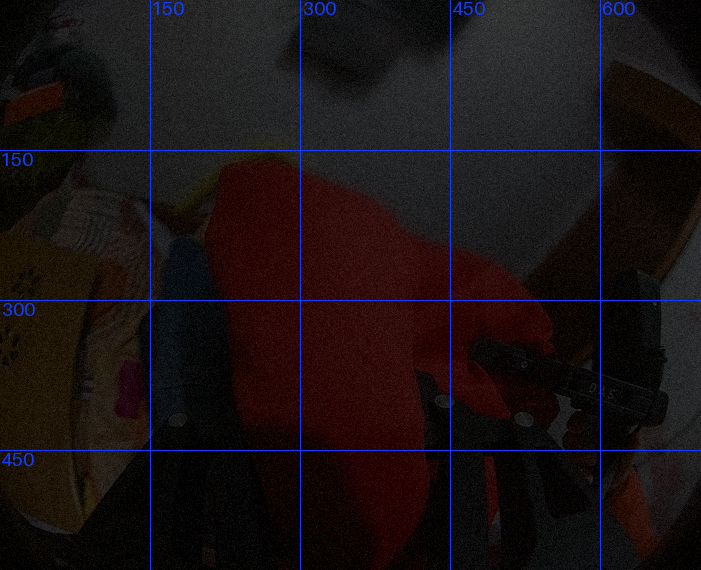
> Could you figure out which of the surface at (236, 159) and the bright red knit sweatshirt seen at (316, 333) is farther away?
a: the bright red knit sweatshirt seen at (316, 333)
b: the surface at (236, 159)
b
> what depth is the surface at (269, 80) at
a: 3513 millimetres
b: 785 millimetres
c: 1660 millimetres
b
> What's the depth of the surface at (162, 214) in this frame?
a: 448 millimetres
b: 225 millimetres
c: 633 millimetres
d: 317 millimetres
c
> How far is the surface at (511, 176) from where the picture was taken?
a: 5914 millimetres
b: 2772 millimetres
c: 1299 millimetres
c
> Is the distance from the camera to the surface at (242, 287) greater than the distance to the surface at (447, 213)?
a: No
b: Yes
a
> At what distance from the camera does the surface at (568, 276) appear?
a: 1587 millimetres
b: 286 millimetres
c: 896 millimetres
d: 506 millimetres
a
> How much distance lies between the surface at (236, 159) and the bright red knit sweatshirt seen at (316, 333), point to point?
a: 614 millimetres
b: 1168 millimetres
b
